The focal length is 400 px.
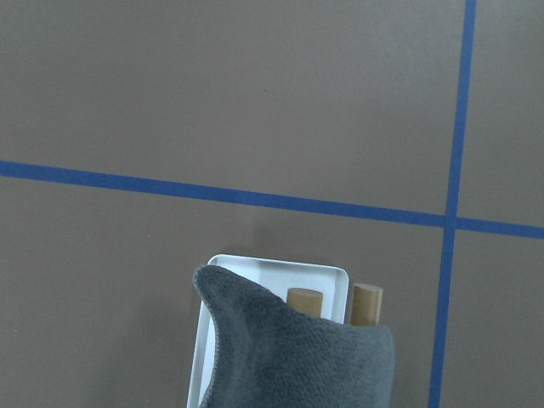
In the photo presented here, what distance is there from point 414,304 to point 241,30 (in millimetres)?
252

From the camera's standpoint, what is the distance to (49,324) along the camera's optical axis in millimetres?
268

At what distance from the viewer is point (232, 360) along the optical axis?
0.182 metres

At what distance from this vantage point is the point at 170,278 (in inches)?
11.14

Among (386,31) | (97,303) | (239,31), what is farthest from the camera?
(386,31)

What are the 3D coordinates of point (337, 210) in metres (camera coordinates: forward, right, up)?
(0.307, 0.050, -0.003)

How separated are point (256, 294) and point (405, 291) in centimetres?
18.1

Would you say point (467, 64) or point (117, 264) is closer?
point (117, 264)

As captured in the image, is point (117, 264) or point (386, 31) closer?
point (117, 264)

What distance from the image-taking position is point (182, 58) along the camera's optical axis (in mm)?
286

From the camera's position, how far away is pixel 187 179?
11.26 inches

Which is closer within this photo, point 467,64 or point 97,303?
point 97,303

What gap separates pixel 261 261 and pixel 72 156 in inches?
5.94

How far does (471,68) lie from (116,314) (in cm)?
33.9

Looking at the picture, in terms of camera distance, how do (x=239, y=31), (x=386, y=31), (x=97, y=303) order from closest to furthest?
(x=97, y=303), (x=239, y=31), (x=386, y=31)

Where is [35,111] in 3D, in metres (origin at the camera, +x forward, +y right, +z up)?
(0.268, -0.161, 0.064)

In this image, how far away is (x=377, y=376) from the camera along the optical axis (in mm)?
154

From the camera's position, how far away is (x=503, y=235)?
1.094 feet

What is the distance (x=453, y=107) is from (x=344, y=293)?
6.99 inches

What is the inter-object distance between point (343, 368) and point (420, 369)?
0.203 meters

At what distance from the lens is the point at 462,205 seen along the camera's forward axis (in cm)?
32.7

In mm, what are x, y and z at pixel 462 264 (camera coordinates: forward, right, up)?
(326, 157, -48)

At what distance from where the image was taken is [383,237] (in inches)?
12.34
